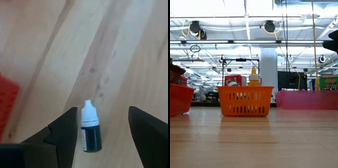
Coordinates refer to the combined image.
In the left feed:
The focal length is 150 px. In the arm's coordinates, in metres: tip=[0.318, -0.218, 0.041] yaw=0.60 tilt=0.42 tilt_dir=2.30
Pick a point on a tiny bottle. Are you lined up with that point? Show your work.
Tiny bottle: at (90, 130)
Where the gripper would land: (101, 106)
Offset right in the image ≈ -0.010 m
Offset up in the image ≈ -0.021 m
Image right, in the arm's axes = (cos(yaw), sin(yaw)) = (cos(0.60), sin(0.60)) = (0.825, 0.565)
Image up, in the arm's axes = (-sin(yaw), cos(yaw)) = (-0.565, 0.825)
Move = offset right × image right + offset up × image up = -0.010 × (0.825, 0.565) + (-0.021) × (-0.565, 0.825) = (0.004, -0.023) m
Goal = tip + move = (0.318, -0.218) + (0.004, -0.023) = (0.322, -0.241) m
Length of the move = √(0.004² + (-0.023)²) = 0.023 m
Lined up (within 0.02 m)? 0.023 ≥ 0.02, so no
